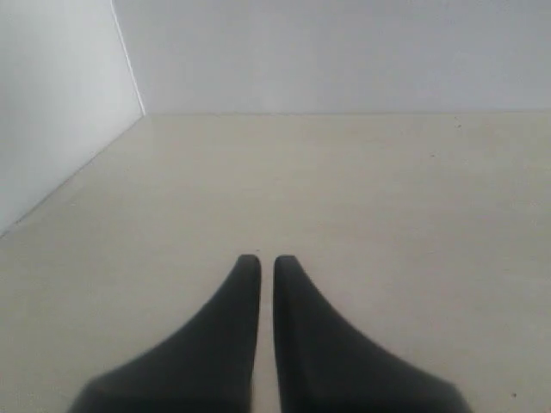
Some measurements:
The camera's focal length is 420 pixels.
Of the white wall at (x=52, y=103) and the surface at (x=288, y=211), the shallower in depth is the surface at (x=288, y=211).
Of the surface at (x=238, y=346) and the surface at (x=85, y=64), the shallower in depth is the surface at (x=238, y=346).
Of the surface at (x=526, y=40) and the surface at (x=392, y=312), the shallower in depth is the surface at (x=392, y=312).
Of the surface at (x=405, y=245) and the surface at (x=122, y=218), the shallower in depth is the surface at (x=405, y=245).
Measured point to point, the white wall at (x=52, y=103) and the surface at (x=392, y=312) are 0.48 metres apart.
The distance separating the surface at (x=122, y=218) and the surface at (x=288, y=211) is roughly 0.19 metres.
